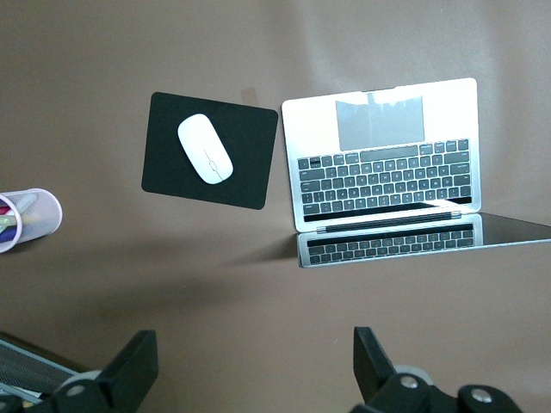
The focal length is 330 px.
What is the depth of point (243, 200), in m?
0.550
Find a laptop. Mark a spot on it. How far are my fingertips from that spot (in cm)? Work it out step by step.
Where the fingertips would meet: pixel (257, 336), depth ≈ 16.4 cm
Laptop: pixel (385, 161), depth ≈ 53.0 cm
Ahead = object depth − fingertip depth = 53.0 − 16.4 = 36.6 cm
Right of the fingertips ≈ 18.1 cm
Down from the fingertips ≈ -14.0 cm
Total distance = √(ahead² + right² + down²) = √(36.6² + 18.1² + (-14.0)²) = 43.2 cm
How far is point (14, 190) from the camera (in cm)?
55.9
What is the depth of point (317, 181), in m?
0.536
